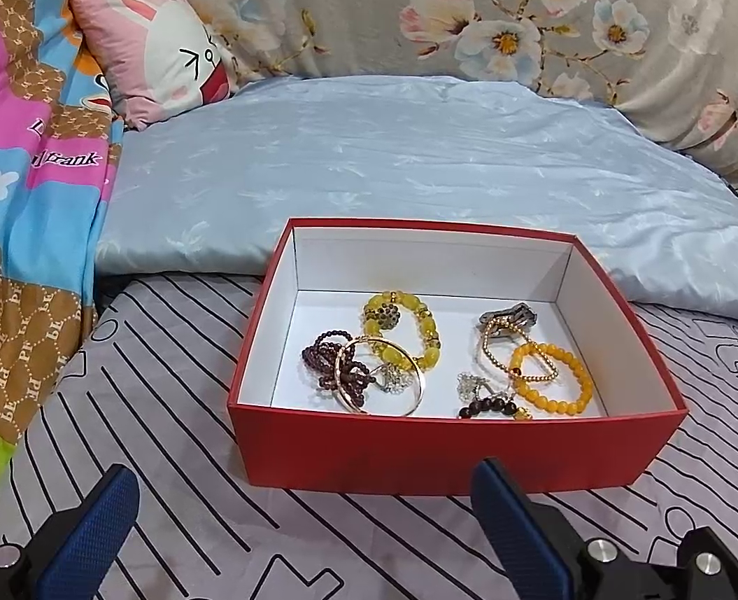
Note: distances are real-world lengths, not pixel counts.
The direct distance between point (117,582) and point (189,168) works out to 46.3 cm.
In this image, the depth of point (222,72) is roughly 88.0 cm.
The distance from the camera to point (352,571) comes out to 16.9 cm.
